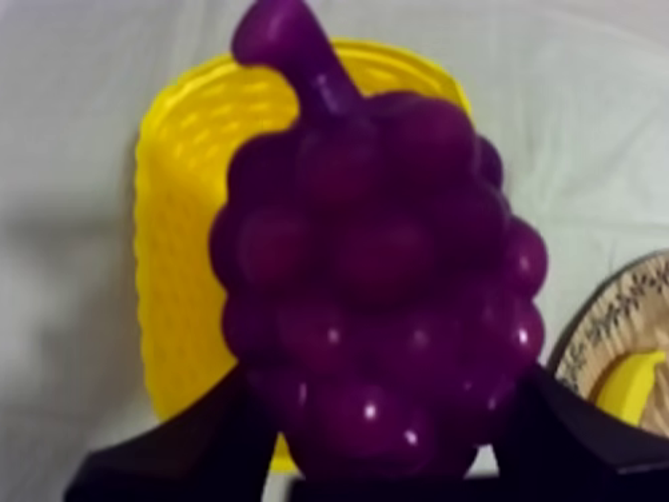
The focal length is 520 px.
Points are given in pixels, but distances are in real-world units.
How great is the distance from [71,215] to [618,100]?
49.6cm

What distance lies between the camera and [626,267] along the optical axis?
0.391 metres

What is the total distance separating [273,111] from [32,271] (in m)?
0.228

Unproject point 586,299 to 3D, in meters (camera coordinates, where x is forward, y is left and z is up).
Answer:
(0.384, -0.204, -0.040)

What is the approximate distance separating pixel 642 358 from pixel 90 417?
42.9 centimetres

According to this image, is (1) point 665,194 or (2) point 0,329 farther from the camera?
(1) point 665,194

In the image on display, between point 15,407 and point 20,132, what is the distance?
0.755ft

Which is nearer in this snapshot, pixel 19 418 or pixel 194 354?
pixel 194 354

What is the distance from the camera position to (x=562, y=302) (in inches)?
15.05

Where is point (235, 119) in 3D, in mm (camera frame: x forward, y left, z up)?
(345, 69, 91)

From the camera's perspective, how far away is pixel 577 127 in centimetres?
41.4

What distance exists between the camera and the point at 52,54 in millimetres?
398

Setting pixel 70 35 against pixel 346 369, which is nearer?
pixel 346 369

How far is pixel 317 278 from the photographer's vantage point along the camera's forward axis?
0.094 meters

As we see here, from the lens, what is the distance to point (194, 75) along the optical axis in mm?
282

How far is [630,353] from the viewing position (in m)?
0.370

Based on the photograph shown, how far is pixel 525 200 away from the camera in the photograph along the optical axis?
15.61 inches

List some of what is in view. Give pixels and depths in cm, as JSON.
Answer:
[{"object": "yellow basket", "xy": [176, 281], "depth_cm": 28.2}]
